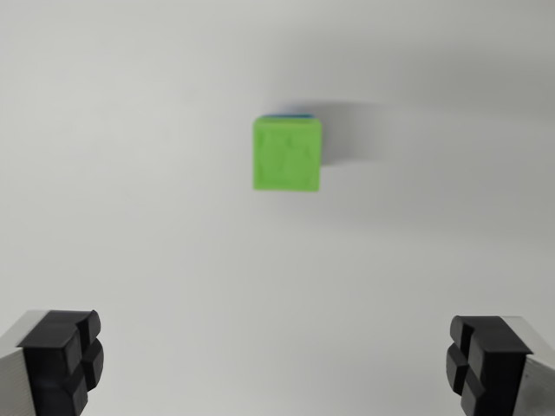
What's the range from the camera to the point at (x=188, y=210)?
Approx. 0.474 m.
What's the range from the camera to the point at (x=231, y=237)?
Approx. 0.482 m.
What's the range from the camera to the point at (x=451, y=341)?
Approx. 0.513 m.
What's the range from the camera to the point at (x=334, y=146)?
Approx. 0.453 m.
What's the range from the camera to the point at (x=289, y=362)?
Approx. 0.525 m.
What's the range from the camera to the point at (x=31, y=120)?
Approx. 0.450 m.
